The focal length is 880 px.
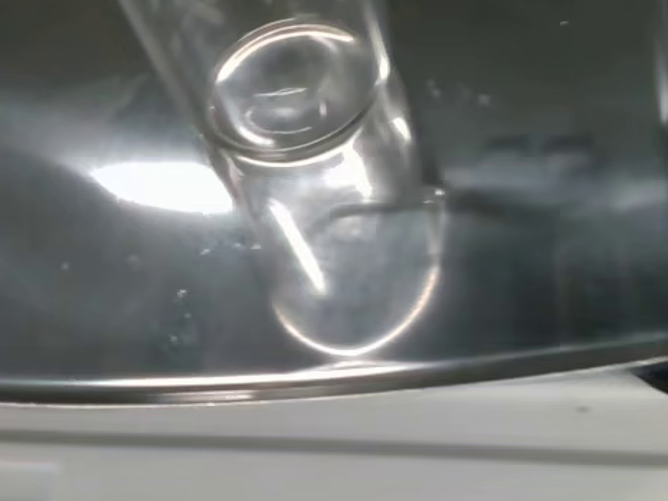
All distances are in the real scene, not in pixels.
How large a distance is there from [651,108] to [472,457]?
83 mm

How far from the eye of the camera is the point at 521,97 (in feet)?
0.636

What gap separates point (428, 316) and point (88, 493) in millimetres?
75

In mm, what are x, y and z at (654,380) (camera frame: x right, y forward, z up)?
(59, 162, -24)

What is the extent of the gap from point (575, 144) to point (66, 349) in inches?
4.53

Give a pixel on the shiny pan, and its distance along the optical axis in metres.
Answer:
(563, 199), 0.178 metres

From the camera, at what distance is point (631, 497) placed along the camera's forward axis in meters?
0.157

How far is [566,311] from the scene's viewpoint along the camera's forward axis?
0.165 metres

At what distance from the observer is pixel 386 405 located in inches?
6.93

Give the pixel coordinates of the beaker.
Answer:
(292, 113)

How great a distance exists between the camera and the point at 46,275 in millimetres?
199

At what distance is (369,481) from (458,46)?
102mm

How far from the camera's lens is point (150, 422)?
18.4cm

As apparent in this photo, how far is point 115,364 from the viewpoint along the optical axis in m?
0.184

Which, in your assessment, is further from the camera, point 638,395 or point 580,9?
point 580,9

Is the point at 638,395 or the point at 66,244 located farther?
the point at 66,244

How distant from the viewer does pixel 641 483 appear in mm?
157

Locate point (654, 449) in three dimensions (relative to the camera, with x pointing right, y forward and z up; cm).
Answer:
(5.8, 15.9, -3.6)
